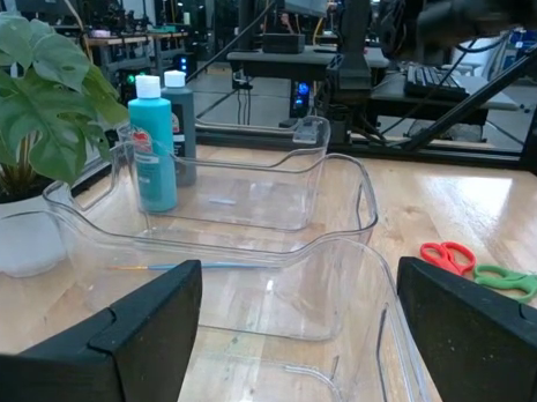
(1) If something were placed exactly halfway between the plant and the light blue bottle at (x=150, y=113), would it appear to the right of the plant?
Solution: yes
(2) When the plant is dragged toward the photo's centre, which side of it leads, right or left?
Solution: right
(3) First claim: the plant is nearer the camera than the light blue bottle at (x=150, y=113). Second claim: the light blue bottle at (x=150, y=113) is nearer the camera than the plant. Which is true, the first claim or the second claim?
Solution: the first claim
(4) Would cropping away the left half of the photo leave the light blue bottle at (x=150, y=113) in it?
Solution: no
